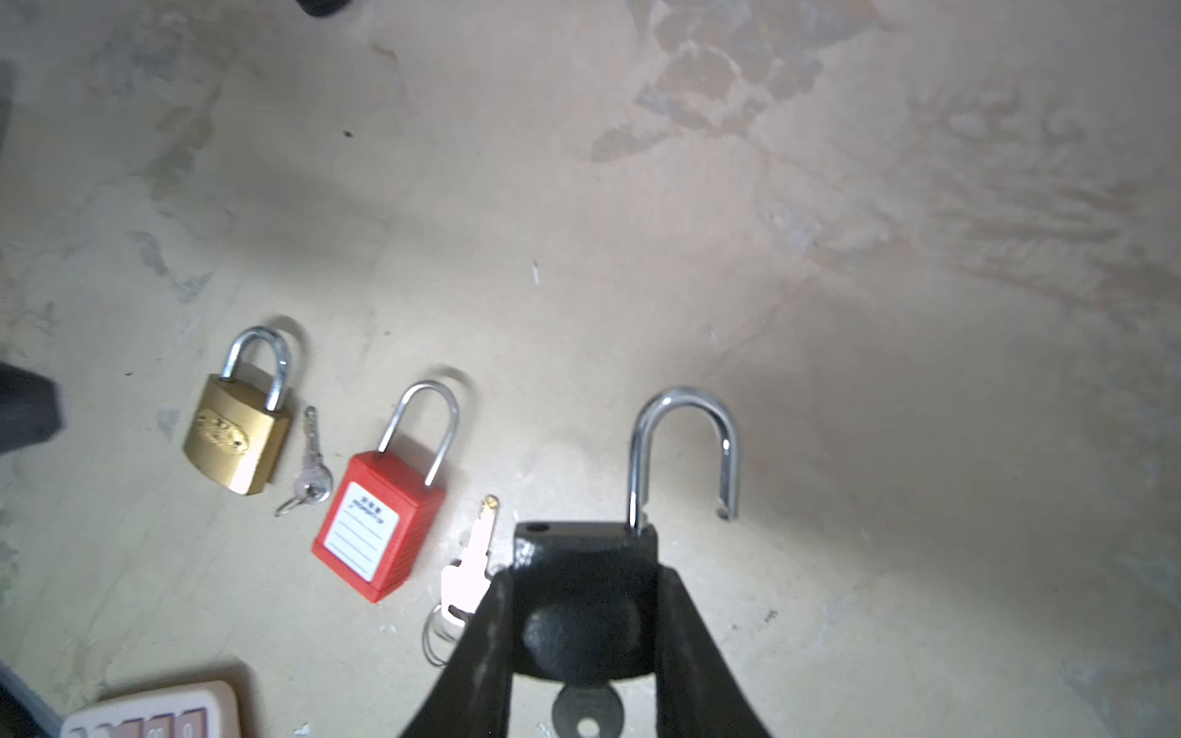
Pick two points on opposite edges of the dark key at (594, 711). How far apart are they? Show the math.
True size ≈ 1.6 cm
Opposite edges: (551, 711), (624, 711)
Size in the image = 624 − 551 = 73 px
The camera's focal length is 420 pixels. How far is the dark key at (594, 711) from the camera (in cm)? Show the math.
Distance from the camera = focal length × true size / size in the image = 420 × 1.6 / 73 = 9.2 cm
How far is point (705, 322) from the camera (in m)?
0.165
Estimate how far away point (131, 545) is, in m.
0.232
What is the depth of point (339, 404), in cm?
20.4
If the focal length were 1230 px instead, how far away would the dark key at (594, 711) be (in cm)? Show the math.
Distance from the camera = focal length × true size / size in the image = 1230 × 1.6 / 73 = 27.0 cm
